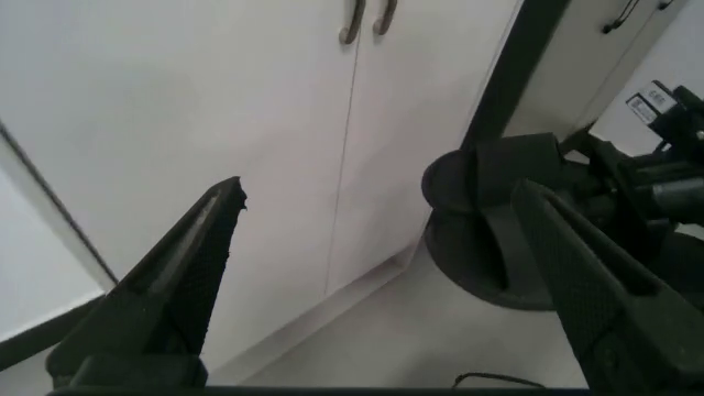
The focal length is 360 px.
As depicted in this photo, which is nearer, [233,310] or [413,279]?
[233,310]

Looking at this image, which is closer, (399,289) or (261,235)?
(261,235)

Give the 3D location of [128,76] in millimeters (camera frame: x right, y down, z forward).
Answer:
(-149, -85, 240)

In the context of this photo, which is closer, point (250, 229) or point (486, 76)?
point (250, 229)

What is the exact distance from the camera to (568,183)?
0.945 ft

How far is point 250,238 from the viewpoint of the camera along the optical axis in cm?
41.3

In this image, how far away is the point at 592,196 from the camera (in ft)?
0.949

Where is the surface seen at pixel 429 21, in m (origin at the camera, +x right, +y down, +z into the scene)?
(0.100, -0.221, 0.434)

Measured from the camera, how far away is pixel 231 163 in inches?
13.32

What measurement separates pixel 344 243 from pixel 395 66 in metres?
0.281

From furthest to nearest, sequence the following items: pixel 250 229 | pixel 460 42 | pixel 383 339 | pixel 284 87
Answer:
pixel 383 339
pixel 460 42
pixel 250 229
pixel 284 87

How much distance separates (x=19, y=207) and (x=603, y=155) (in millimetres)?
432

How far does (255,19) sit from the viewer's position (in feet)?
0.932

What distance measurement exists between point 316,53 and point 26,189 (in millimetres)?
250

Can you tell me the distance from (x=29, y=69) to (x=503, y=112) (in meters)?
0.639

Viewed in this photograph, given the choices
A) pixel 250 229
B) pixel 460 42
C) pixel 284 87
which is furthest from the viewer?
pixel 460 42

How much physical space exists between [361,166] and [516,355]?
28.54 inches

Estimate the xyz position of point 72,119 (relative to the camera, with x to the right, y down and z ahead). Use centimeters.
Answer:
(-17.9, -5.4, 23.0)

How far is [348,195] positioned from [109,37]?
0.335 metres

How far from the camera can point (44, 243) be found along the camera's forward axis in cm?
25.7

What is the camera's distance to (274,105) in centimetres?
33.9

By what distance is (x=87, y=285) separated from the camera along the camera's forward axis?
0.297 meters

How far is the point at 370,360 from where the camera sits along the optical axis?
0.848 meters
